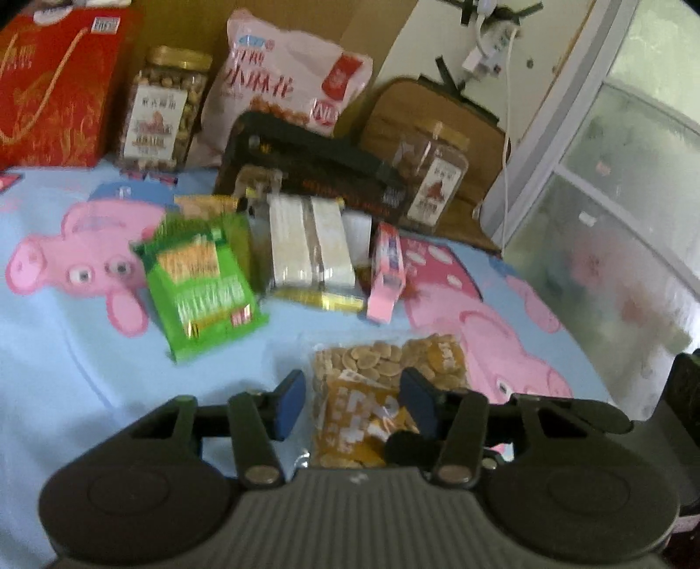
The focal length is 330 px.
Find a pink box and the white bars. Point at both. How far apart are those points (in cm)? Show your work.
Pink box: at (384, 272), depth ≈ 26.1 cm
White bars: at (309, 245), depth ≈ 23.8 cm
Gap across the image ≈ 6.0 cm
Depth gap = 26.1 - 23.8 = 2.3 cm
Distance = sqrt(gap across the image^2 + depth gap^2) = sqrt(6.0^2 + 2.3^2) = 6.4 cm
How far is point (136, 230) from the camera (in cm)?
22.0
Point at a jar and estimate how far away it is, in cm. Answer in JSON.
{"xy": [434, 184], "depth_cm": 44.2}
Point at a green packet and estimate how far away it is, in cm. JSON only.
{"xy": [197, 289], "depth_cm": 17.3}
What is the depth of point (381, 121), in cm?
49.9
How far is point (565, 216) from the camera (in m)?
0.586
